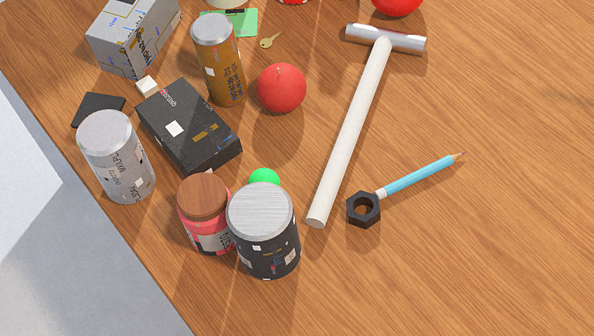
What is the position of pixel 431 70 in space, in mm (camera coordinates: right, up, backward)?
(181, 132, -1082)

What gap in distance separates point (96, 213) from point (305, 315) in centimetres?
95.6

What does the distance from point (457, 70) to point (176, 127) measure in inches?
15.03

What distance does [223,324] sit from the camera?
3.014ft

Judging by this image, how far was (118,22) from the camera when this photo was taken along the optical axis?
1078mm

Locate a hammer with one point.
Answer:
(358, 108)

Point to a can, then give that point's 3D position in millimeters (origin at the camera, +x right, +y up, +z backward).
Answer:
(219, 59), at (-96, 135, -994)

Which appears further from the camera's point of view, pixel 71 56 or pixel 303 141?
pixel 71 56

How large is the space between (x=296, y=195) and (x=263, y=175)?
0.055 meters

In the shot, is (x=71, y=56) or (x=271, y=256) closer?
(x=271, y=256)

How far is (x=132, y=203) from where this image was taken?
1.010 meters

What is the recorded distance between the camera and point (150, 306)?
1.627m

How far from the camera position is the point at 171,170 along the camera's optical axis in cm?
103.7

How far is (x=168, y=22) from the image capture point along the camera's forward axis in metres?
1.144

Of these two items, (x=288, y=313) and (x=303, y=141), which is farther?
(x=303, y=141)

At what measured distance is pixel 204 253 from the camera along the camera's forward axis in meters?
0.959

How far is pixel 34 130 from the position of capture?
5.300 feet

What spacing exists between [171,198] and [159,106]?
12.8 centimetres

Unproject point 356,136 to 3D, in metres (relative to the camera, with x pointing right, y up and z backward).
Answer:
(0.076, 0.040, -1.016)
